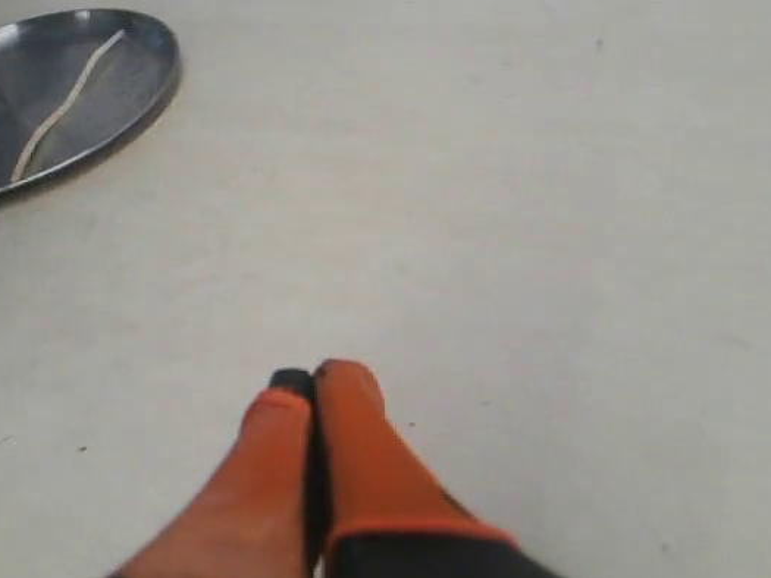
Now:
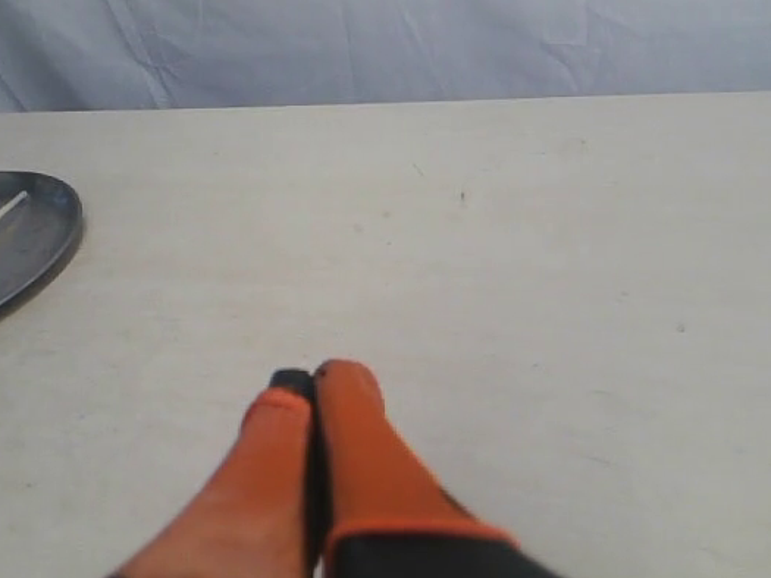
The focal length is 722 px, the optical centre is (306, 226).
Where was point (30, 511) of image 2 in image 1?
[131, 352]
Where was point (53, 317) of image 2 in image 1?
[151, 163]
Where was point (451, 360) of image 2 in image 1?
[576, 228]
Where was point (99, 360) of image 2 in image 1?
[196, 208]
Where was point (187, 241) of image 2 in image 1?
[286, 88]
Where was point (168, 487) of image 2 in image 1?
[265, 340]
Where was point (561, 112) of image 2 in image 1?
out of view
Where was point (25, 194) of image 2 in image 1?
[122, 33]
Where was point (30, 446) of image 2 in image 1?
[130, 289]
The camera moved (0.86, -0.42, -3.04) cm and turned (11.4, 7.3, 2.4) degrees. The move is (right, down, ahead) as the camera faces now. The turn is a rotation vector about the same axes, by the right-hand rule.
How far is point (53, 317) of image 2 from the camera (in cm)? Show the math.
Same point in image 1: (151, 163)
Lens distortion: small
Without the rotation = (151, 163) rotated by (-11.4, -7.3, -2.4) degrees = (51, 316)
Parallax in x = 51 - 53 = -2 px, too small to triangulate
Depth by eye ≈ 47.7 cm
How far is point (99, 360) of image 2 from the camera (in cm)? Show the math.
Same point in image 1: (196, 208)
Lens distortion: small
Without the rotation = (196, 208) rotated by (-11.4, -7.3, -2.4) degrees = (99, 362)
Parallax in y = 362 - 360 = 2 px, too small to triangulate
Depth by eye ≈ 43.4 cm
